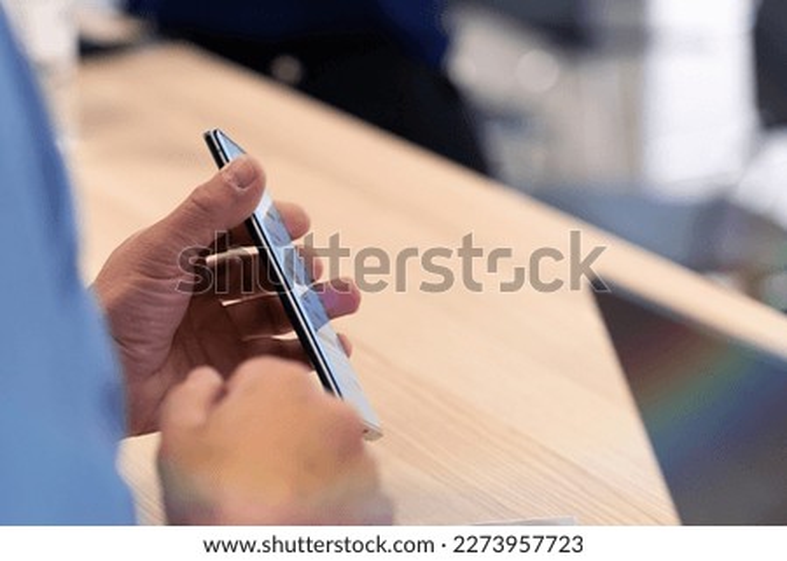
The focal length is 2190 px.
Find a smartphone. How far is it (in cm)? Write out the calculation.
Pixel: (299, 297)
Edge pixels: (215, 130), (373, 437)
Span in pixels = sqrt((373 - 215)**2 + (437 - 130)**2) = 345 px
Real span ~ 15.0 cm
Distance = focal length * real span / span in pixels = 2190 * 15.0 / 345 = 95.2 cm
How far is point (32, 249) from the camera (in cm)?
77.4
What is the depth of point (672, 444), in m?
1.026
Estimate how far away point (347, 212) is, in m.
1.286
